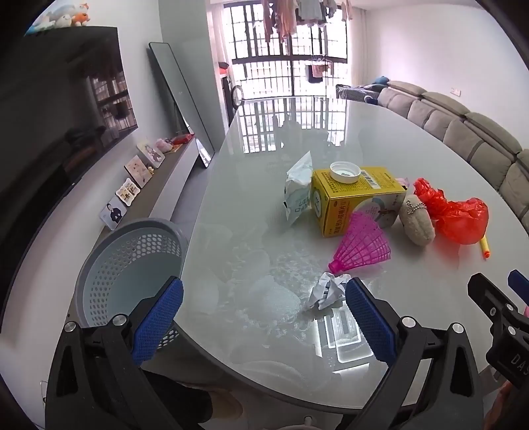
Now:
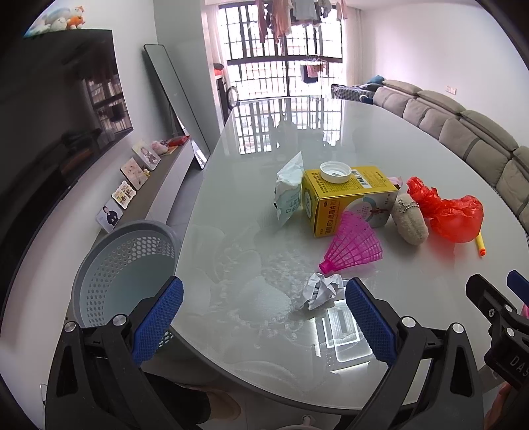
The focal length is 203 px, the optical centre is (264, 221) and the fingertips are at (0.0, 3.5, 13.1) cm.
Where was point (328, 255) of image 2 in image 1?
[337, 255]
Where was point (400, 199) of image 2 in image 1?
[408, 200]
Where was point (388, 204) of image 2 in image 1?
[396, 205]
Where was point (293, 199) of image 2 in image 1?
[303, 199]
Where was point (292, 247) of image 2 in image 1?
[300, 246]
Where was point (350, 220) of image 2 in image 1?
[359, 220]
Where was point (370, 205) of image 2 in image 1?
[378, 206]
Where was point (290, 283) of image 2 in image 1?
[299, 282]
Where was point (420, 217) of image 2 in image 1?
[427, 218]
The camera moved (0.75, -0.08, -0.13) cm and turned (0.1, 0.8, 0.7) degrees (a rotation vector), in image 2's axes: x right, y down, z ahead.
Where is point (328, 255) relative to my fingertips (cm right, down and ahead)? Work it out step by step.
Same point in image 1: (337, 255)
Lens distortion: small
With the camera's turn undone = (337, 255) rotated by (-0.1, -0.8, -0.7) degrees = (334, 254)
Parallax in x = 334 − 328 = 6 px, too small to triangulate
Estimated depth ≈ 22.1 cm
Right of the camera ≈ 7.2 cm
Down from the camera ≈ 3.8 cm
From the fingertips = (right, down, depth) − fingertips = (7.2, 3.8, 22.1) − (0.0, 3.5, 13.1) = (7.2, 0.3, 9.0) cm
Between the fingers? no
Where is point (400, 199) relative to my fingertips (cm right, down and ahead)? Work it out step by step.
Same point in image 1: (408, 200)
Lens distortion: too large to triangulate
Estimated depth ≈ 22.6 cm
Right of the camera ≈ 18.1 cm
Down from the camera ≈ -2.9 cm
From the fingertips = (right, down, depth) − fingertips = (18.1, -2.9, 22.6) − (0.0, 3.5, 13.1) = (18.1, -6.4, 9.5) cm
Between the fingers? no
